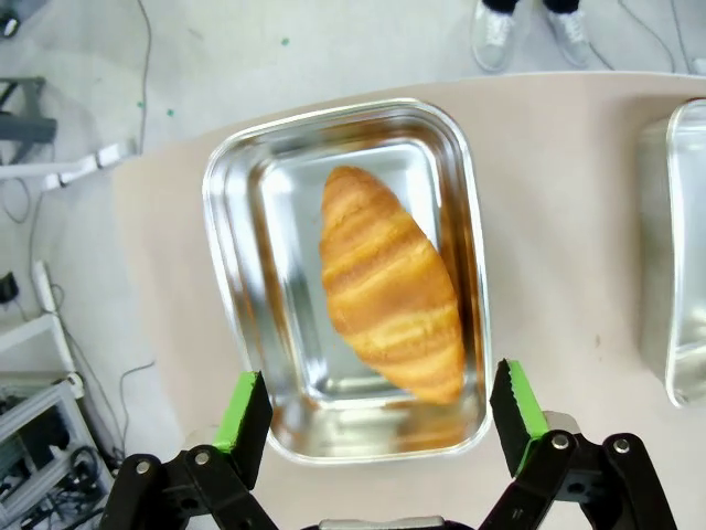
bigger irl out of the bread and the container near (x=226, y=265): the container
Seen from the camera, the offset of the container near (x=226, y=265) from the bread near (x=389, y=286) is 3.2 inches left, 0.4 inches up and 0.1 inches forward.
